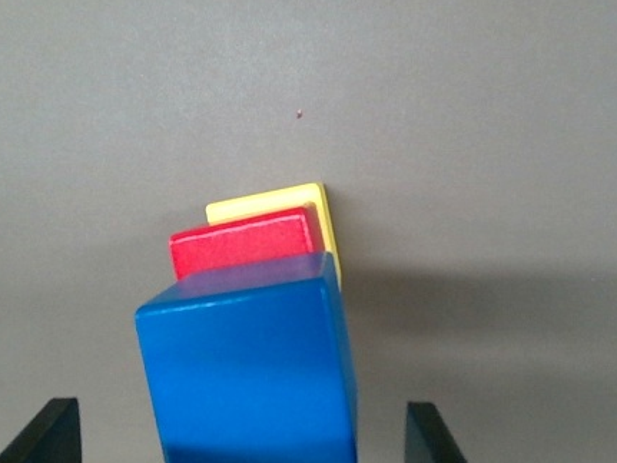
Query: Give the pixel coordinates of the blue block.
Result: [251, 380]
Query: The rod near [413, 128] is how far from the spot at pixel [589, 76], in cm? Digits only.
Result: rod not visible
